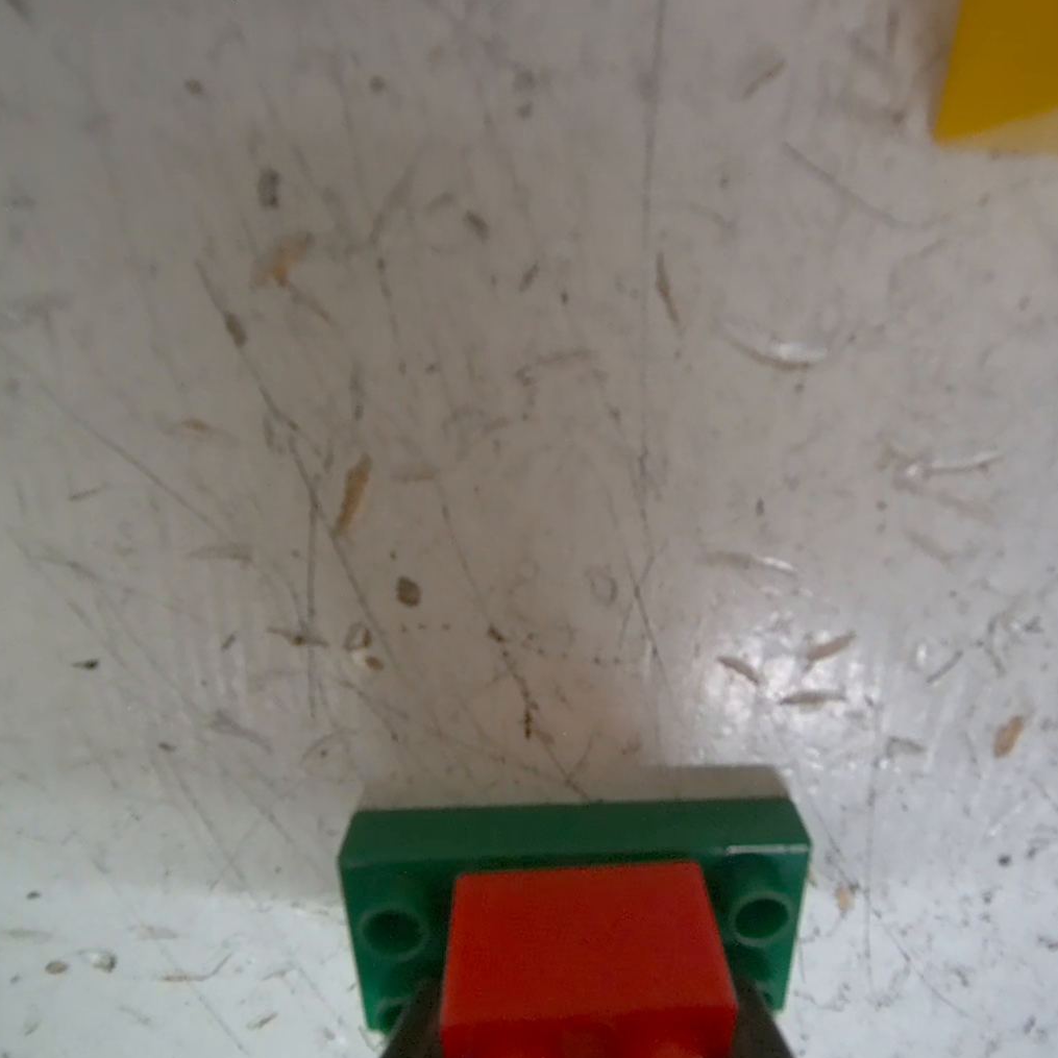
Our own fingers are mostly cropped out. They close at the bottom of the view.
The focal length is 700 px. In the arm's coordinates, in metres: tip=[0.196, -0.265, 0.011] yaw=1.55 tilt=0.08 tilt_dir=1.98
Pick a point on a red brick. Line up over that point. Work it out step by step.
Red brick: pixel (580, 950)
Going straight down, the gripper lands at: (587, 1016)
Offset right in the picture ≈ -0.001 m
Offset up in the picture ≈ 0.022 m
Picture right, in the arm's axes = (cos(yaw), sin(yaw)) = (cos(1.55), sin(1.55)) = (0.021, 1.000)
Picture up, in the arm's axes = (-sin(yaw), cos(yaw)) = (-1.000, 0.021)
Move = offset right · picture right + offset up · picture up = -0.001 · (0.021, 1.000) + 0.022 · (-1.000, 0.021) = (-0.022, -0.001) m
New position = tip + move = (0.196, -0.265) + (-0.022, -0.001) = (0.174, -0.266) m
Distance to move = √((-0.022)² + (-0.001)²) = 0.022 m
Lined up to begin with (within 0.02 m)? 0.022 ≥ 0.02, so no
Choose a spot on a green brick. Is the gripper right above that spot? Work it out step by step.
Green brick: pixel (564, 835)
Going straight down, the gripper lands at: (587, 1016)
Offset right in the picture ≈ -0.001 m
Offset up in the picture ≈ 0.022 m
Picture right, in the arm's axes = (cos(yaw), sin(yaw)) = (cos(1.55), sin(1.55)) = (0.021, 1.000)
Picture up, in the arm's axes = (-sin(yaw), cos(yaw)) = (-1.000, 0.021)
Move = offset right · picture right + offset up · picture up = -0.001 · (0.021, 1.000) + 0.022 · (-1.000, 0.021) = (-0.022, -0.001) m
New position = tip + move = (0.196, -0.265) + (-0.022, -0.001) = (0.174, -0.266) m
Distance to move = √((-0.022)² + (-0.001)²) = 0.022 m
Lined up (within 0.02 m)? 0.022 ≥ 0.02, so no
